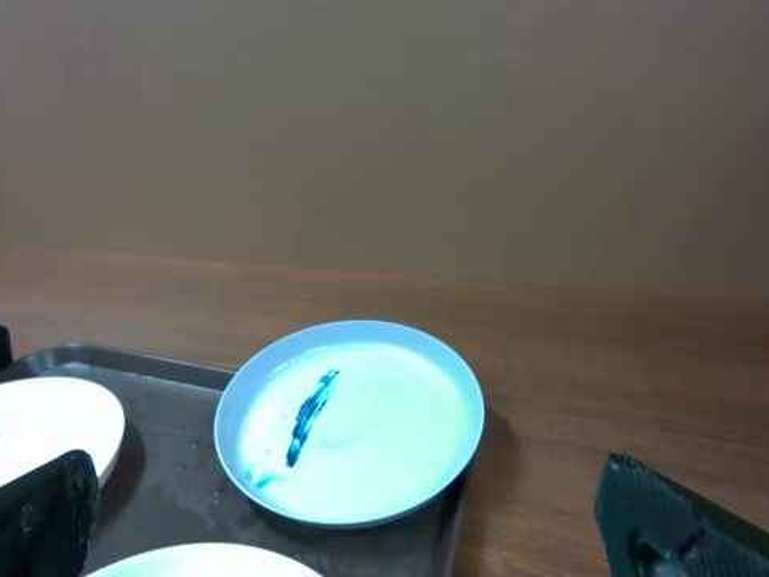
How much is the width of the plate located at 350,417?
A: 41.0 cm
B: 18.1 cm
C: 27.3 cm
B: 18.1 cm
how far away is the plate located at 350,417 from the camera in this shot
A: 20.9 cm
B: 37.5 cm
C: 67.2 cm
B: 37.5 cm
